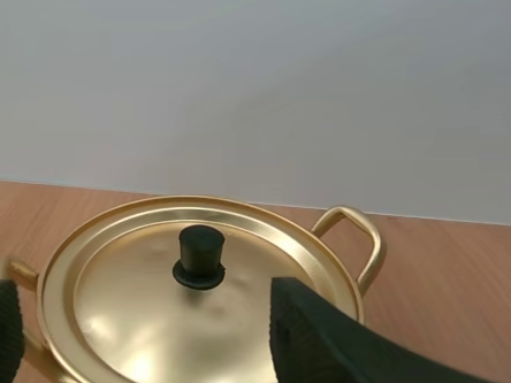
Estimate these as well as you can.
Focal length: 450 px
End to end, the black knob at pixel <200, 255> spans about 3.2 centimeters.
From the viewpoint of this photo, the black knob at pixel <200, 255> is 21.9 centimeters away.
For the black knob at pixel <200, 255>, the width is 2.0 centimeters.
